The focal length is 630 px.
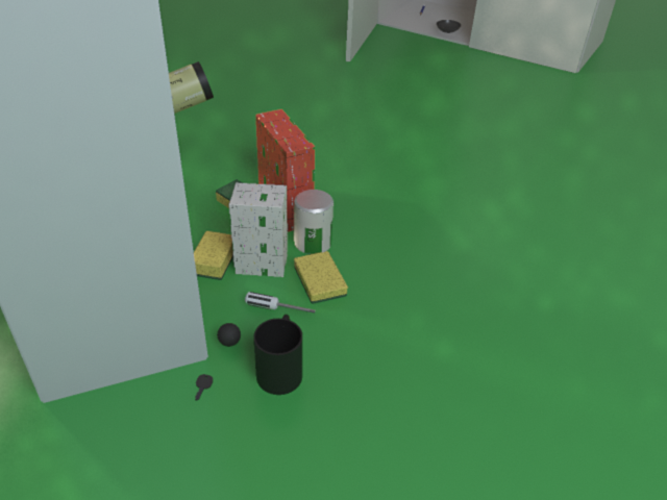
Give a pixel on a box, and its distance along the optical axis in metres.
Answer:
(258, 229), 1.126 metres

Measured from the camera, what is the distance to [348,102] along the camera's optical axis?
174.5 centimetres

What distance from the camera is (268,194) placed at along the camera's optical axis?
3.672 feet

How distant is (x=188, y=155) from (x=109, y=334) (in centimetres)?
68.5

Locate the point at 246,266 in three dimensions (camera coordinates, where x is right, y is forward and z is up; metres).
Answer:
(-0.164, 1.184, -0.030)

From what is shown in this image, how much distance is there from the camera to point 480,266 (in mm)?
1243

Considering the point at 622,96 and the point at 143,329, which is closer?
the point at 143,329

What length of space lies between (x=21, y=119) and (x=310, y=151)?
60.0 cm

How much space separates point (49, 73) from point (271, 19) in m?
1.659

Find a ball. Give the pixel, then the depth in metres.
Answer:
(228,334), 1.035 metres

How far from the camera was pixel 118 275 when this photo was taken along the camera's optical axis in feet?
2.835

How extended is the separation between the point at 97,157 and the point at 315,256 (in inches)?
21.21

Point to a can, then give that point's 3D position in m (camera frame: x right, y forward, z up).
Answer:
(313, 221), at (-0.039, 1.192, 0.054)

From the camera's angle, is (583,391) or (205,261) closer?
(583,391)

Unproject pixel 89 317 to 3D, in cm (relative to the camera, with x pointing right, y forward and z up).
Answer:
(-34.9, 88.9, -9.6)

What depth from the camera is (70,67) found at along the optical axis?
2.198ft

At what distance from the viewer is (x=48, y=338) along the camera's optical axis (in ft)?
2.902

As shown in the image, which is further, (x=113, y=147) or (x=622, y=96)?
(x=622, y=96)

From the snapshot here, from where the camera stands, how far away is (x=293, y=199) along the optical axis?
1.255 m

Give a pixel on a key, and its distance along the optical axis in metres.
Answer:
(203, 384), 0.994 metres

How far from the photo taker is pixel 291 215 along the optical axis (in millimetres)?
1277
